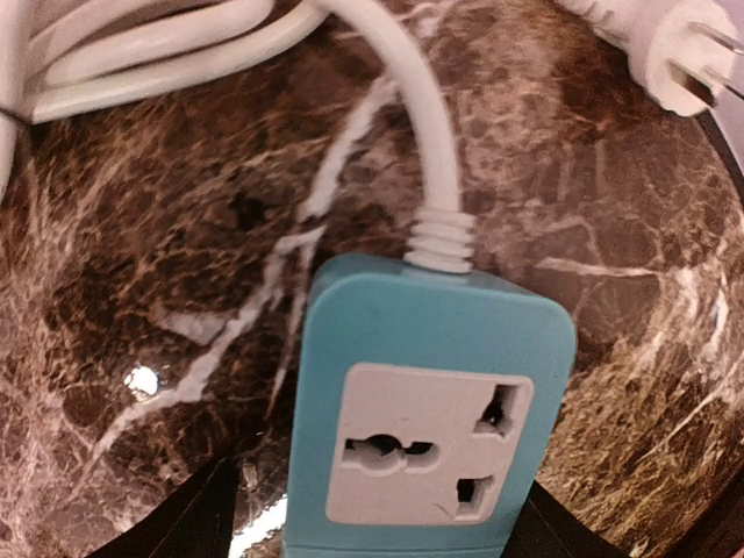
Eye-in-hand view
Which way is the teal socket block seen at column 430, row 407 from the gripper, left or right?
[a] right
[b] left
[a]
